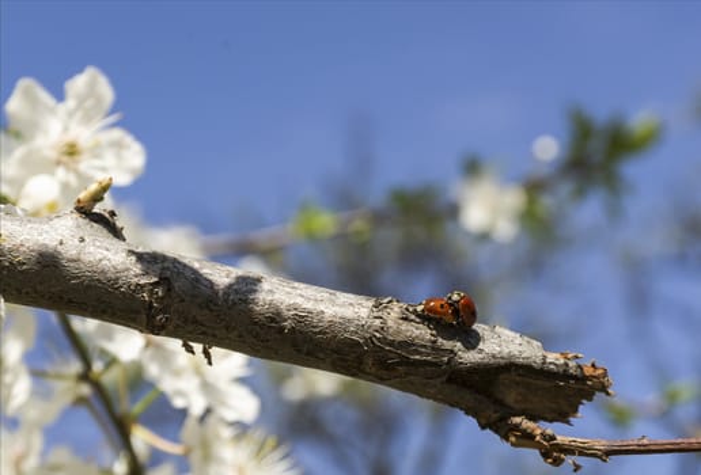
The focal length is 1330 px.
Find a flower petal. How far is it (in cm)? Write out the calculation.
Position in the image: (31, 110)
Edge pixels: (18, 82), (44, 133)
Size in the image = sqrt((44 - 18)**2 + (133 - 82)**2) = 57 px
True size ~ 1.0 cm
Distance from the camera = focal length * true size / size in the image = 1330 * 1.0 / 57 = 23.3 cm
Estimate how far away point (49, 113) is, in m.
0.242
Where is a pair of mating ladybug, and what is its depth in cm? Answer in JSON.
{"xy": [450, 308], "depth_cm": 16.9}
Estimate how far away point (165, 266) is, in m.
0.165
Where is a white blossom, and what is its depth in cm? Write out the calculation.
Position in the image: (201, 380)
Edge pixels: (143, 354), (260, 407)
Size in the image = sqrt((260 - 143)**2 + (407 - 354)**2) = 128 px
True size ~ 2.3 cm
Distance from the camera = focal length * true size / size in the image = 1330 * 2.3 / 128 = 23.9 cm
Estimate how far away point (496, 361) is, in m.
0.168
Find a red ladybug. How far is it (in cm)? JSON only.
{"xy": [439, 310], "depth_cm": 16.9}
